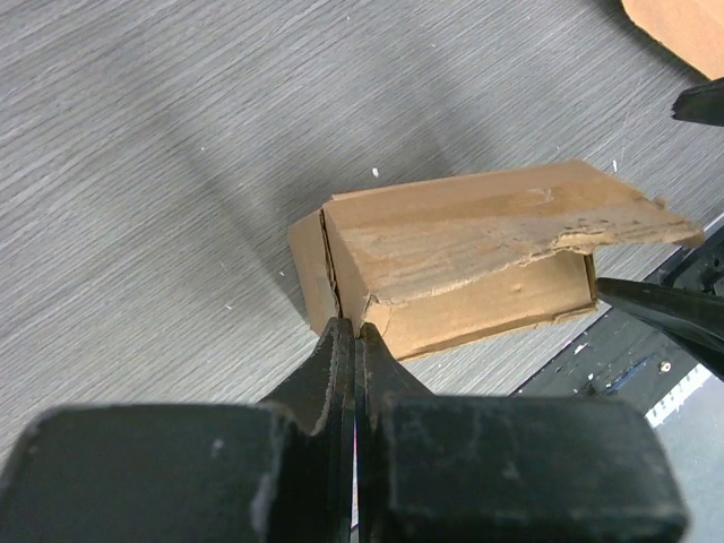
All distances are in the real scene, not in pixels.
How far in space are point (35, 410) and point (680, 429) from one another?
490mm

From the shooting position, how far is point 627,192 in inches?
6.21

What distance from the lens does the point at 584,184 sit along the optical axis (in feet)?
0.53

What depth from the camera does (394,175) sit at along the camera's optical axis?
10.48 inches

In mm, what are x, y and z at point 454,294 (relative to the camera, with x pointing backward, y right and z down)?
(-175, 36, 8)

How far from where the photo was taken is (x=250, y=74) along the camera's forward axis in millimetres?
230

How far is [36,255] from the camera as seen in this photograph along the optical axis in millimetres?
213

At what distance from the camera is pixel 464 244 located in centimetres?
13.1

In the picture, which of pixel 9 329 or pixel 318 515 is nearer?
pixel 318 515

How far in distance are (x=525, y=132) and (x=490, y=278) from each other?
0.518 ft

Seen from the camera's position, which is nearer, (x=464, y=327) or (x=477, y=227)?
(x=477, y=227)

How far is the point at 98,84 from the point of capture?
0.21 metres

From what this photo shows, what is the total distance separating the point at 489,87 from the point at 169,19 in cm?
18.5

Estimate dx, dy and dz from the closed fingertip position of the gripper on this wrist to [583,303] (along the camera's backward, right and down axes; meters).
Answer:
(-0.034, 0.095, -0.006)

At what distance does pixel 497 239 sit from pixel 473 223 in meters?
0.01

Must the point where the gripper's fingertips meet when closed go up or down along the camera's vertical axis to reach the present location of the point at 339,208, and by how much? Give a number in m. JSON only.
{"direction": "up", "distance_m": 0.040}

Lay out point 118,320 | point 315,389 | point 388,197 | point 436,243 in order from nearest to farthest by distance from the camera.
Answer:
point 315,389 < point 436,243 < point 388,197 < point 118,320

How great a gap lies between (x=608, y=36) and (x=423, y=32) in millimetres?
140

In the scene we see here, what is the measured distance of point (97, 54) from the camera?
8.14 inches

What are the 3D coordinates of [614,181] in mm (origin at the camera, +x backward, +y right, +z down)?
(-164, 94, -34)

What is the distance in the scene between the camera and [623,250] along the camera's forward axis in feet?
1.11

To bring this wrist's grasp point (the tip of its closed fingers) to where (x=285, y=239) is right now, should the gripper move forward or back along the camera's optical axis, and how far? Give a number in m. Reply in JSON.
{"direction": "forward", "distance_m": 0.102}

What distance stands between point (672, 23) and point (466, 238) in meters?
0.30

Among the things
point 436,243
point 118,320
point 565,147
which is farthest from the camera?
point 565,147

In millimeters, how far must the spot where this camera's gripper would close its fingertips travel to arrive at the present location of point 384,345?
37

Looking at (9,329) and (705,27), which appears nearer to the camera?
(9,329)

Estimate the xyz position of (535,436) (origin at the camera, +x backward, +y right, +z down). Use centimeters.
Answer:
(-3.2, 1.3, 1.2)
